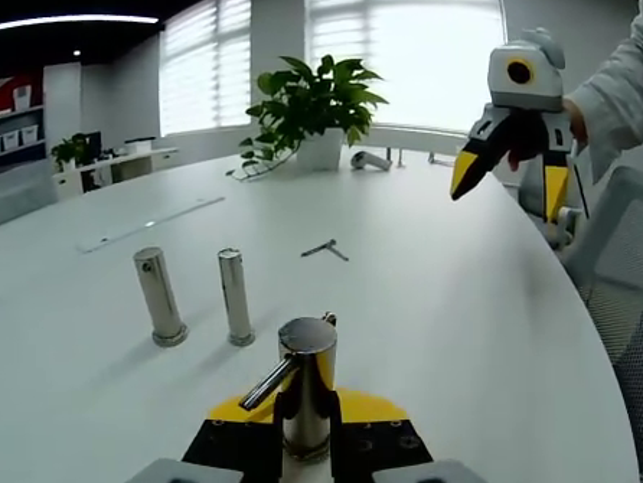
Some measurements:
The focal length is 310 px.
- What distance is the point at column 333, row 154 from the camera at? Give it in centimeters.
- The distance between the lens and the point at column 333, row 154 is 86 centimeters.
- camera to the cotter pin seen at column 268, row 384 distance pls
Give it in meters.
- The cotter pin seen at column 268, row 384 is at a depth of 0.08 meters.
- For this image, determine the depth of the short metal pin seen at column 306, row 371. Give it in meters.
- Measured from the camera, the short metal pin seen at column 306, row 371 is 0.09 meters away.
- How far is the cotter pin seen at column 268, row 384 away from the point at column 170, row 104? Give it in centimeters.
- The point at column 170, row 104 lies at a distance from the cotter pin seen at column 268, row 384 of about 428 centimeters.
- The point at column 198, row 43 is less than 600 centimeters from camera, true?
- yes
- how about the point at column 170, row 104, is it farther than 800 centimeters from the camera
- no
